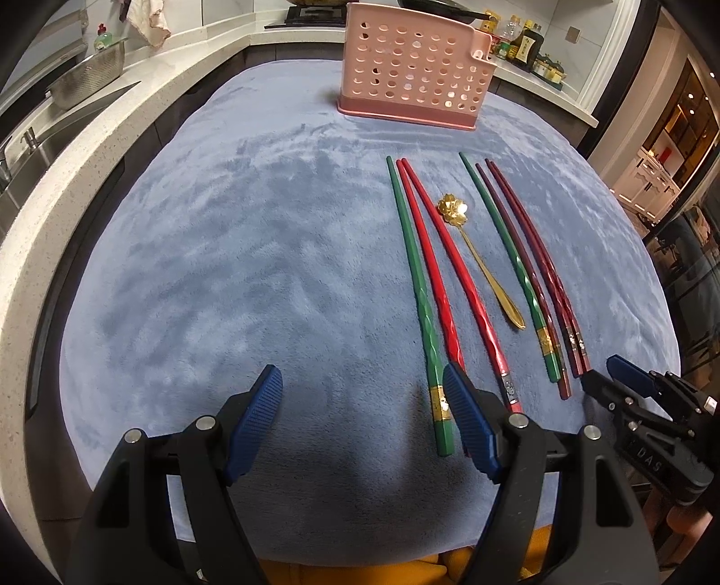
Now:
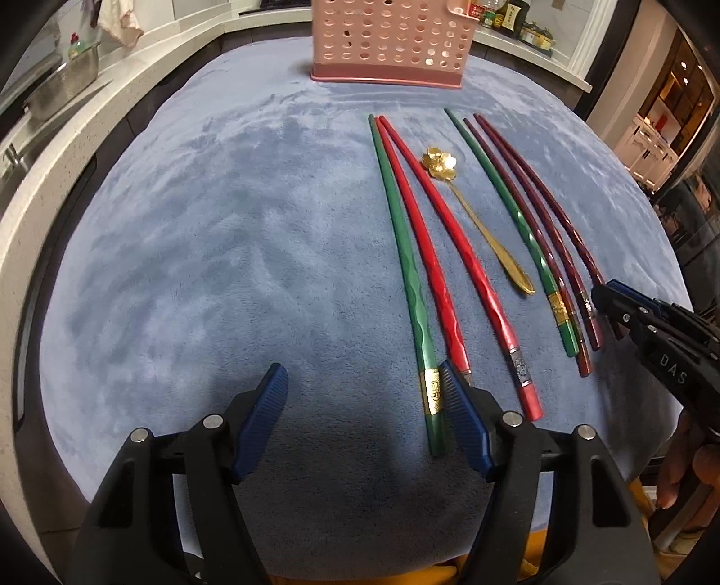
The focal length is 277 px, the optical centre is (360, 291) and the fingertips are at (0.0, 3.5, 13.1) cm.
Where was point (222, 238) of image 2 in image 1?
[263, 263]
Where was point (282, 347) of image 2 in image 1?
[317, 361]
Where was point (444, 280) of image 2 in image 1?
[451, 314]
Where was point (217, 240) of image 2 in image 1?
[258, 264]
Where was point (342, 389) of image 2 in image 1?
[366, 399]
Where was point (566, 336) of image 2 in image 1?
[550, 365]
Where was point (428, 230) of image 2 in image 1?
[440, 270]
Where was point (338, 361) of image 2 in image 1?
[363, 376]
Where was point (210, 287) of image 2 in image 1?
[252, 306]
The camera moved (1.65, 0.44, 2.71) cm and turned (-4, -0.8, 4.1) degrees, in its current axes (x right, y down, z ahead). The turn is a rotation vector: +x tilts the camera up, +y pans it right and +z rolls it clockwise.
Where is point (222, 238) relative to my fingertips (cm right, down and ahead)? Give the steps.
Same point in image 1: (263, 263)
Lens distortion: too large to triangulate
Depth ≈ 13.7 cm
Right of the camera ≈ -7.6 cm
Down from the camera ≈ -2.9 cm
Offset = (right, down, depth) - fingertips = (-7.6, -2.9, 13.7) - (0.0, 3.5, 13.1) = (-7.6, -6.4, 0.6) cm
Between the fingers? no
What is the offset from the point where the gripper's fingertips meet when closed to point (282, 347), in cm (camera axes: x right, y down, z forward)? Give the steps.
Same point in image 1: (317, 361)
Lens distortion: small
With the camera's turn undone = (317, 361) rotated by (4, 0.8, -4.1) degrees = (326, 343)
Shift in x = 326 - 282 = 44 px
Pixels from centre = 326 - 360 = -34 px
Depth = (focal length * move right - pixels from centre * move ahead) / shift = (277 * 1.65 - (-34) * 2.71) / 44 = (457.05 - (-92.14)) / 44 = 549.19 / 44 = 12.5 cm
Right of the camera = (x - centre x) * depth / focal length = (282 - 360) * 12.5 / 277 = -3.5 cm
Down from the camera = (y - centre y) * depth / focal length = (347 - 291) * 12.5 / 277 = 2.5 cm
Offset = (right, down, depth) - fingertips = (-3.5, 2.5, 12.5) - (0.0, 3.5, 13.1) = (-3.5, -1.0, -0.6) cm
Between the fingers? maybe
